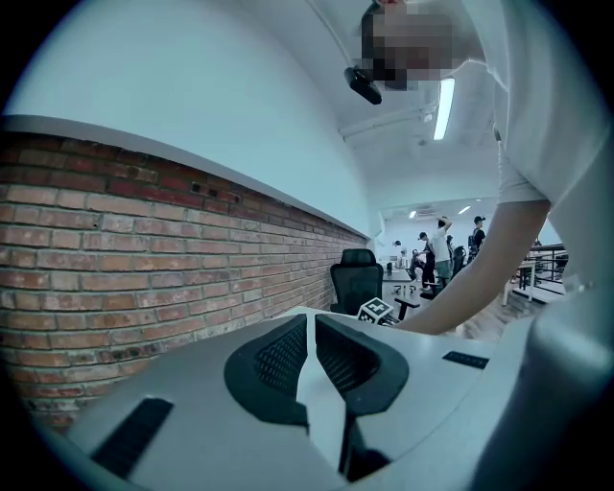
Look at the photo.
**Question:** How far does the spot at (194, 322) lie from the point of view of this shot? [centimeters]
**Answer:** Depth: 41.9 cm.

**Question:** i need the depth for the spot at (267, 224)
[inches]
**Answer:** Depth: 30.5 in.

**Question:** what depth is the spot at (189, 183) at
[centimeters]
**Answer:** 43.2 cm from the camera.

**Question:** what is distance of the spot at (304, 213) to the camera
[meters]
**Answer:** It's 1.091 m away.

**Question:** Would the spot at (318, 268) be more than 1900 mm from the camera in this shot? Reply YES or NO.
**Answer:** NO

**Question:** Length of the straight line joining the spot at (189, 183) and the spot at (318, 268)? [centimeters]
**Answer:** approx 105.7 cm

